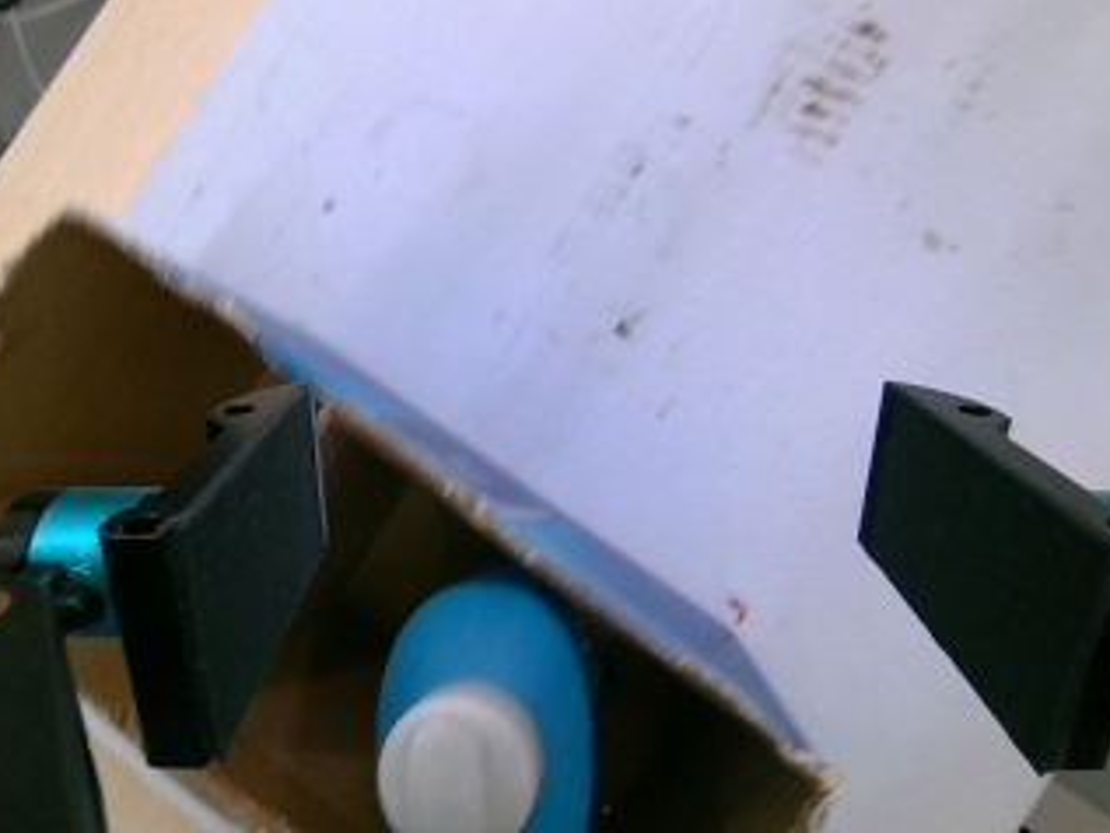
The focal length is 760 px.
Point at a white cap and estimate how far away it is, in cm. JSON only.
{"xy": [463, 754], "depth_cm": 14.8}
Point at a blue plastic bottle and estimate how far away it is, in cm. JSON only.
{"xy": [484, 698], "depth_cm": 15.4}
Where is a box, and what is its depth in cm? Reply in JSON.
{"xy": [92, 369], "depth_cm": 26.1}
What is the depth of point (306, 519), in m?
0.099
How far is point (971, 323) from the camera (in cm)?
33.7
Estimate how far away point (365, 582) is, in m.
0.351
